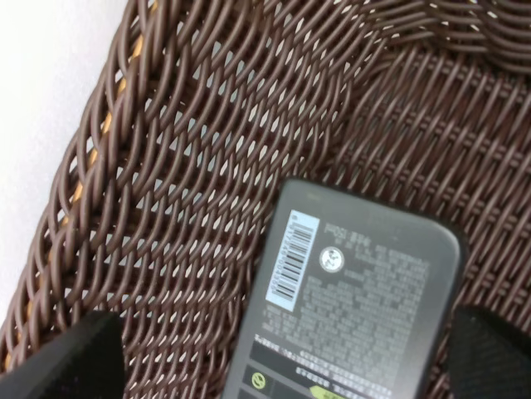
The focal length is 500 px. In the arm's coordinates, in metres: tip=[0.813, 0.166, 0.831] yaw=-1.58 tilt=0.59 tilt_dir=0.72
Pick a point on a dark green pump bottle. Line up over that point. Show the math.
Dark green pump bottle: at (357, 291)
Going straight down, the gripper lands at: (335, 297)
Error right in the image ~ 0.007 m
Error up in the image ~ 0.003 m
Image right, in the arm's axes = (cos(yaw), sin(yaw)) = (cos(-1.58), sin(-1.58)) = (-0.009, -1.000)
Image up, in the arm's axes = (-sin(yaw), cos(yaw)) = (1.000, -0.009)
Move = error right * image right + error up * image up = 0.007 * (-0.009, -1.000) + 0.003 * (1.000, -0.009) = (0.003, -0.007) m
Target = tip + move = (0.813, 0.166) + (0.003, -0.007) = (0.816, 0.159) m
Length of the move = sqrt(0.003**2 + (-0.007)**2) = 0.008 m
Already lined up (within 0.02 m)? 0.008 < 0.02, so yes
